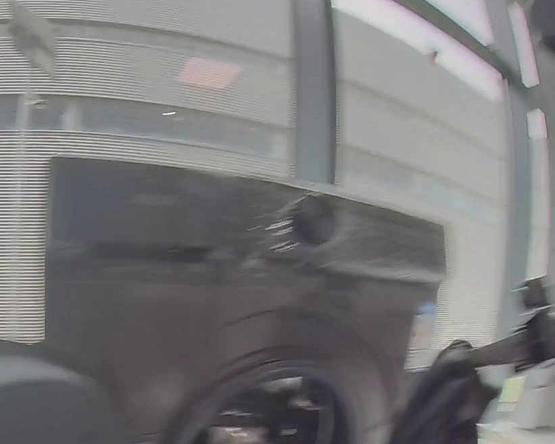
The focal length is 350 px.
I wonder if the spot at pixel x=174, y=218 is further away from the camera than the spot at pixel x=86, y=255. True or false?
Answer: True
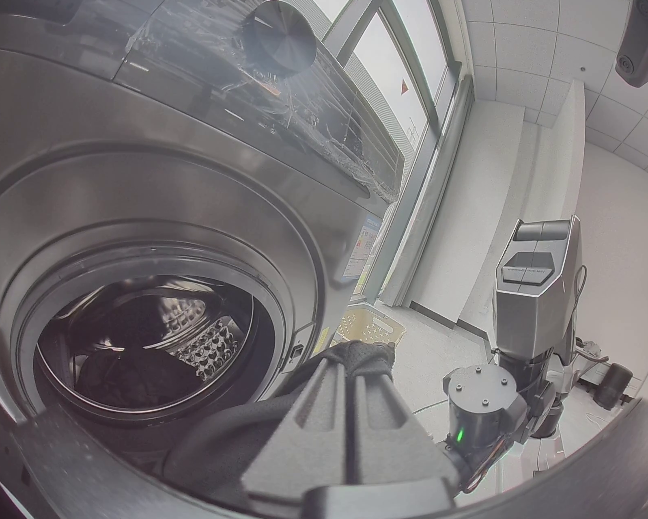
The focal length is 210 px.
I wonder if the spot at pixel x=427, y=171 is further away from the camera than the spot at pixel x=242, y=247. True or false?
Answer: True
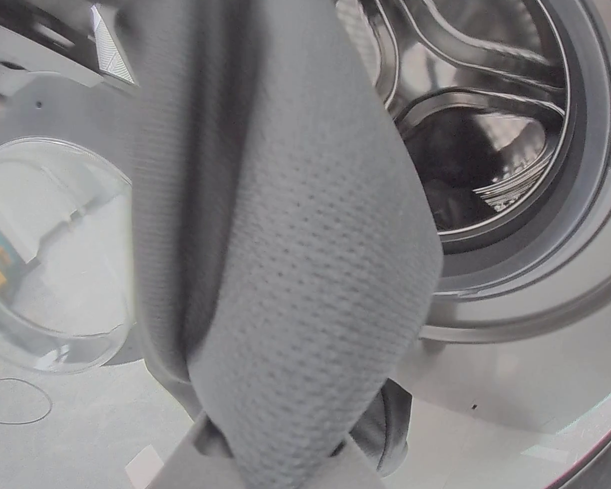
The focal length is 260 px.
I wonder if the spot at pixel x=432, y=24 is further away from the camera than the spot at pixel x=44, y=84. True or false?
Answer: True
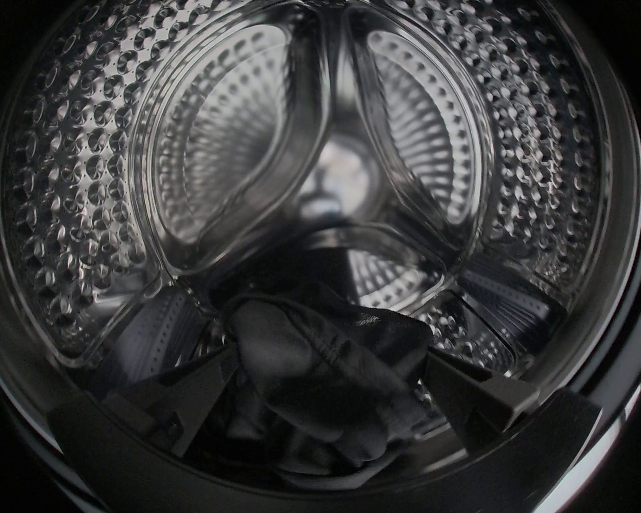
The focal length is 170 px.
I wonder if the spot at pixel x=313, y=159 is further away from the camera than the spot at pixel x=421, y=222. True or false?
Answer: False
